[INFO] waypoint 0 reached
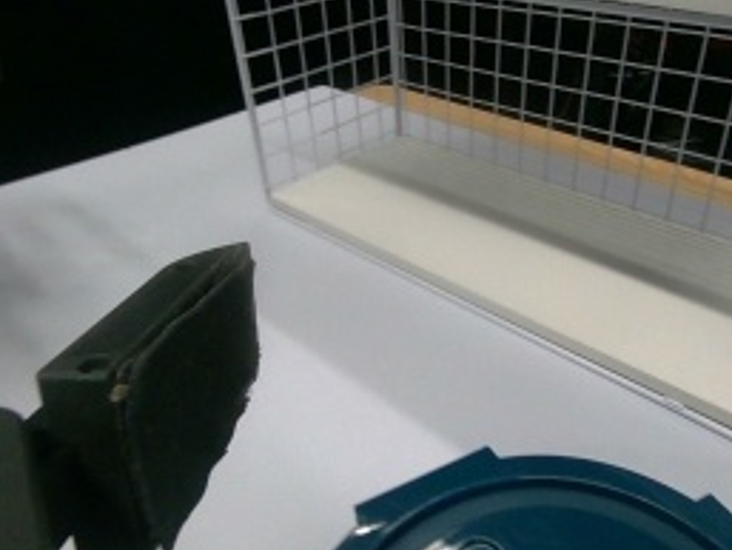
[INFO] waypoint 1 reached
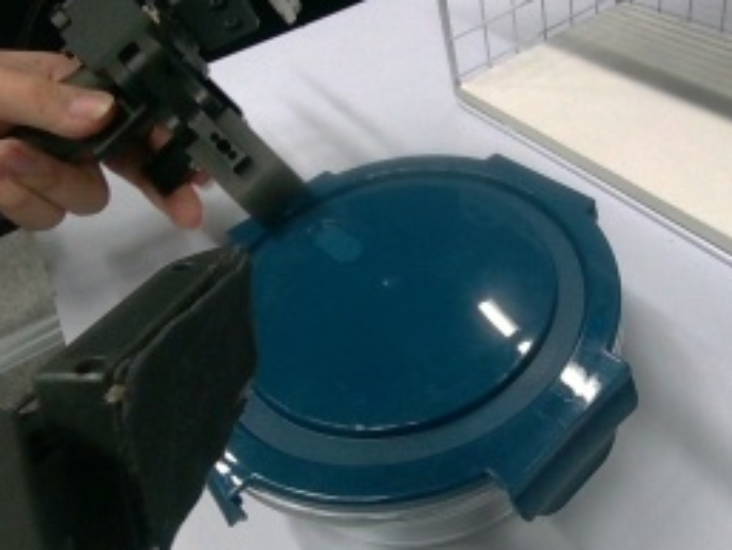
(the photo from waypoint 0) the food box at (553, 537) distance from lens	0.18 m
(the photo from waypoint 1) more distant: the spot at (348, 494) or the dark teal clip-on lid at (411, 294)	The dark teal clip-on lid at (411, 294)
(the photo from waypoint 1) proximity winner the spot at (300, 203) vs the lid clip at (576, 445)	The lid clip at (576, 445)
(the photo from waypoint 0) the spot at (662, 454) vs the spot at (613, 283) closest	The spot at (662, 454)
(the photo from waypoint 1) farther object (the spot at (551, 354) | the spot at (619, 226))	The spot at (619, 226)
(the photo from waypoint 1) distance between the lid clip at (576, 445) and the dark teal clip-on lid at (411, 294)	0.07 m
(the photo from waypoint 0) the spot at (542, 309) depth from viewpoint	0.35 m
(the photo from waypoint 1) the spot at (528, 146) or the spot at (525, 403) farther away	The spot at (528, 146)
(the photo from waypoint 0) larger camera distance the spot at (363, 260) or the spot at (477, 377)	The spot at (363, 260)
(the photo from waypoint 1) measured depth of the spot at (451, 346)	0.18 m
